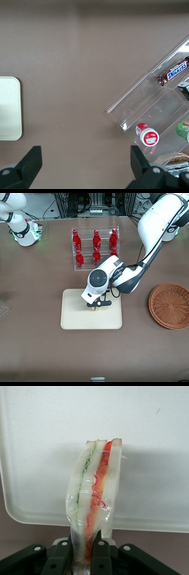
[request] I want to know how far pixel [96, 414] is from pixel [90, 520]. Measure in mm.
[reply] In the real scene, pixel [96, 414] and pixel [90, 520] are separated by 168 mm, point to point.
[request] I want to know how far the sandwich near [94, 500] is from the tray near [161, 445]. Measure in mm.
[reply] In the real scene, the sandwich near [94, 500] and the tray near [161, 445] are separated by 169 mm, point to point.
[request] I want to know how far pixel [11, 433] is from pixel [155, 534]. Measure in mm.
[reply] In the real scene, pixel [11, 433] and pixel [155, 534] are separated by 316 mm, point to point.
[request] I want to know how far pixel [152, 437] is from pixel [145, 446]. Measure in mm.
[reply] In the real scene, pixel [152, 437] and pixel [145, 446] are separated by 16 mm, point to point.
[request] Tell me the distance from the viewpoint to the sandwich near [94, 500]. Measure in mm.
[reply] Looking through the camera, the sandwich near [94, 500] is about 132 mm away.
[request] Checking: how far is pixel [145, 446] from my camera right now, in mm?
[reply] As far as I can tell, pixel [145, 446] is 242 mm from the camera.
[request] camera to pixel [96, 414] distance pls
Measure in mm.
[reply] Pixel [96, 414] lies at roughly 229 mm from the camera.
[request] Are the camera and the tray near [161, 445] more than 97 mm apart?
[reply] yes
